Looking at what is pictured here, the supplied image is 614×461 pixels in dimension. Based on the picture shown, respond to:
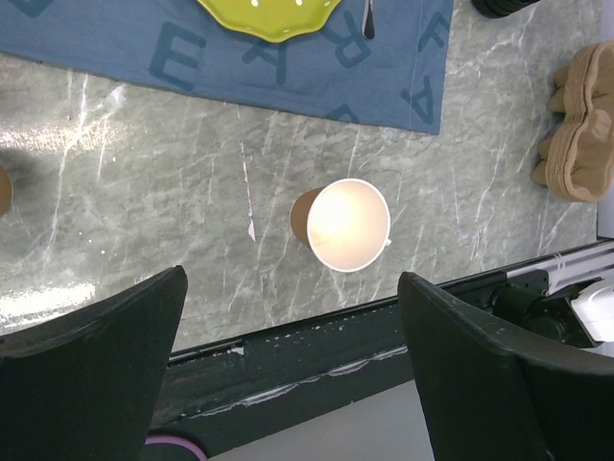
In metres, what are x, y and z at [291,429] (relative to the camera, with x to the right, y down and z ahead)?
(-0.018, 0.240, 0.455)

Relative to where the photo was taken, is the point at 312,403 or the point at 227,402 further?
the point at 312,403

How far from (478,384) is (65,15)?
408mm

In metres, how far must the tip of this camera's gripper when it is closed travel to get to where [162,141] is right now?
0.279

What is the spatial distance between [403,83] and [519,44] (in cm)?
21.4

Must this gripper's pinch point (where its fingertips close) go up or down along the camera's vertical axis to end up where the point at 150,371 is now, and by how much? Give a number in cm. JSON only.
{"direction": "down", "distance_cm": 2.6}

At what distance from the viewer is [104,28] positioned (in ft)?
1.097

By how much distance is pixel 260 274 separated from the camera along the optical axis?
422 mm

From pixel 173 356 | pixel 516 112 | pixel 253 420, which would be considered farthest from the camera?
pixel 516 112

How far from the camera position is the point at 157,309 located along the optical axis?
122mm

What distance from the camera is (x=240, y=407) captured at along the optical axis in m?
0.425

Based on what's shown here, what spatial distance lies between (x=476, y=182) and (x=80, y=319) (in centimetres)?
53.3

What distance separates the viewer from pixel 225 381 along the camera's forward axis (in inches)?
16.47

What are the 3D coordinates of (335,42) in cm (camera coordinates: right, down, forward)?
(3.3, -21.3, 41.9)

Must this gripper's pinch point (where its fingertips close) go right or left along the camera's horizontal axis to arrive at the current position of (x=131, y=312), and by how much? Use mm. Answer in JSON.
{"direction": "left", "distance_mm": 43}

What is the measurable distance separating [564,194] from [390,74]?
0.299 meters

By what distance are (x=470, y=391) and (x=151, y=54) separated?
0.383 metres

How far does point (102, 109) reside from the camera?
0.346 meters

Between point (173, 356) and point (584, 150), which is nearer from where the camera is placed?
point (173, 356)

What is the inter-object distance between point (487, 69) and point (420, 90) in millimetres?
123

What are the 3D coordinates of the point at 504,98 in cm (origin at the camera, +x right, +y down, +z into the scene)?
(28.1, -19.1, 52.8)

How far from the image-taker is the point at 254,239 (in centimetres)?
41.5

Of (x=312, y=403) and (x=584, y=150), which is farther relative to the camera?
(x=584, y=150)

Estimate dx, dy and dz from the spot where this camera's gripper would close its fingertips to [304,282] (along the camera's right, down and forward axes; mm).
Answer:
(5, 41, 294)

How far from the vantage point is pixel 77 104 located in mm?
338

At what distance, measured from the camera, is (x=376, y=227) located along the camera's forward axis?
381 millimetres

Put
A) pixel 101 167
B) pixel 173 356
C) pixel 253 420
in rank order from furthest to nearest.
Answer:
pixel 253 420, pixel 173 356, pixel 101 167
